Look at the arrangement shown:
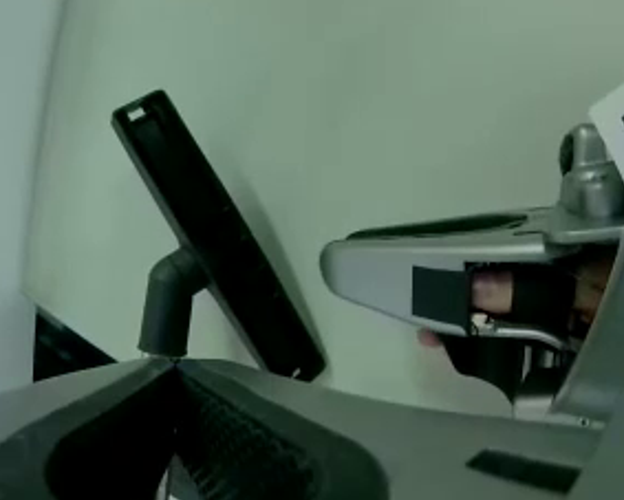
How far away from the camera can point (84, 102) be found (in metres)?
0.305

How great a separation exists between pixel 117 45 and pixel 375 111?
28.9cm

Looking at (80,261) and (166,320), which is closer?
(166,320)

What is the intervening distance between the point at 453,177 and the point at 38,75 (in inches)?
19.57

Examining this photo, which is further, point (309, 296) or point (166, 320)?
point (309, 296)

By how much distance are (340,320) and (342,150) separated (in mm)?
135

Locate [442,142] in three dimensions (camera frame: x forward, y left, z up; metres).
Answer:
(0.255, -0.100, 0.076)

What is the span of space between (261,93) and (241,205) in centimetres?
10.1

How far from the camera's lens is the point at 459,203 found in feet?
0.853

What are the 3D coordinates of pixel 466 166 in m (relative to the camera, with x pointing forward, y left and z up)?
(0.255, -0.117, 0.058)

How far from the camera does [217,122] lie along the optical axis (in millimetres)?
282

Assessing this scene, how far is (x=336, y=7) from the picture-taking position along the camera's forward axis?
24.9 cm

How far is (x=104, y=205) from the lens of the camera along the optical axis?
1.054 feet

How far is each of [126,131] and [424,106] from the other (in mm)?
223

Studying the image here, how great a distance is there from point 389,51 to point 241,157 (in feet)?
0.492

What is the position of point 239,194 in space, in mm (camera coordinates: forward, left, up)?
(287, 61, 48)

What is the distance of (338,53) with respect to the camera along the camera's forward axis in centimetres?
25.7

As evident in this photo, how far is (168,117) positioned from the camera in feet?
0.690

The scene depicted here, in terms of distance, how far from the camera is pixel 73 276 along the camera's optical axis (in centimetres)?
34.5

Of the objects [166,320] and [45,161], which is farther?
[45,161]

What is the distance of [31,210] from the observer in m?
0.347
